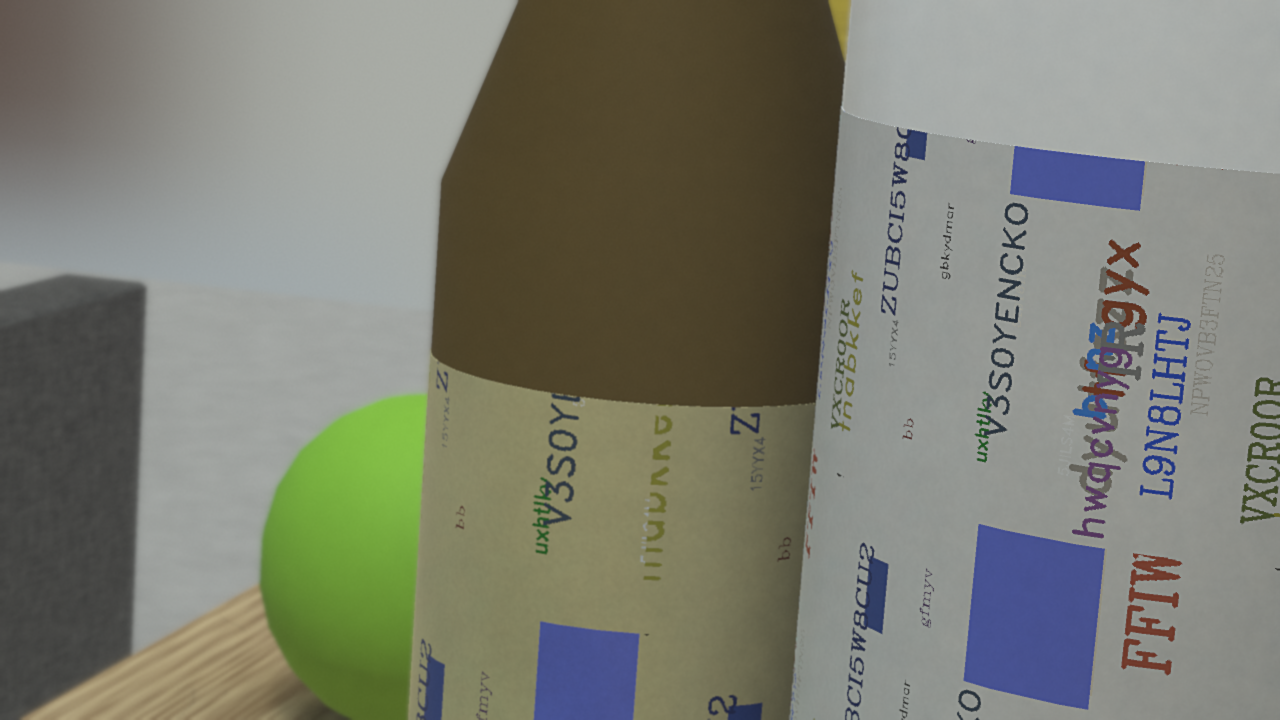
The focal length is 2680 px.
> What distance separates the spot at (819,561) from the spot at (1017,192)?
1. 0.9 cm
2. 3.0 cm
3. 5.4 cm
4. 1.7 cm
3. 5.4 cm
> How far away does the spot at (709,250) sit from the point where this was shot?
1. 9.7 cm
2. 61.6 cm
3. 17.9 cm
4. 33.2 cm
4. 33.2 cm
> Which sits closer to the camera, the spot at (1108,621) or the spot at (301,584), in this frame?
1. the spot at (1108,621)
2. the spot at (301,584)
1. the spot at (1108,621)
> What distance separates the spot at (882,521) from the camera?
1. 49.7 cm
2. 29.1 cm
2. 29.1 cm
